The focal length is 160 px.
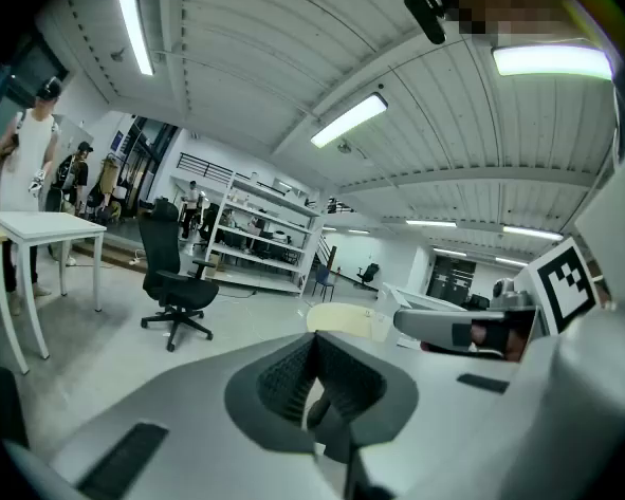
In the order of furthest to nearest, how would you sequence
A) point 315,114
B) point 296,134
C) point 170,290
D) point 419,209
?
point 419,209 > point 296,134 > point 315,114 > point 170,290

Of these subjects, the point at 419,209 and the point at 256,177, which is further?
the point at 419,209

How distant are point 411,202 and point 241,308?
4292 millimetres

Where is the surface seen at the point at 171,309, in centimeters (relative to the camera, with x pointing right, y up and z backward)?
(-135.4, -56.6, -119.1)

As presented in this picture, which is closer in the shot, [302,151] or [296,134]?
[296,134]

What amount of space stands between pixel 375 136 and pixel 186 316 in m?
3.237

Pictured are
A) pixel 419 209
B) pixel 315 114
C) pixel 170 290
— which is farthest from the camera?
pixel 419 209

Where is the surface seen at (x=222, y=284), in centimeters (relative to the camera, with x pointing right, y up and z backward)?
(-165.2, -63.9, -268.1)

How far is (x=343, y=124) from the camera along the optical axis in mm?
1545

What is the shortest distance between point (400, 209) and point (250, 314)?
448.3 centimetres

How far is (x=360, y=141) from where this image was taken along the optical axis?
7.241 ft

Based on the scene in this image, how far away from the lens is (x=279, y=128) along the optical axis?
2.373 meters

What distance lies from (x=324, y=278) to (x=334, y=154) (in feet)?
9.365

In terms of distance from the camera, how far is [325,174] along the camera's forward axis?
369.9 cm

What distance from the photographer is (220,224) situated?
8.190 ft

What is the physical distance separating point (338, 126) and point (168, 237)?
7.003 feet

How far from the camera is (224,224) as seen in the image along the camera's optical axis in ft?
8.415

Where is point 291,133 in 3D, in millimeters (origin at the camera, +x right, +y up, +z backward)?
(-334, 1831, -2183)

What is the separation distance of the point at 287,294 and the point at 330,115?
3.312 metres

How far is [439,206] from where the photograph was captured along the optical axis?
10.302ft

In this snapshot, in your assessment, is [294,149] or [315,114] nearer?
[315,114]

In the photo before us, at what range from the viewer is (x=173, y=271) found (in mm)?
1215

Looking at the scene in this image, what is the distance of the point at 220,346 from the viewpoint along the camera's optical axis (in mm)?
1247
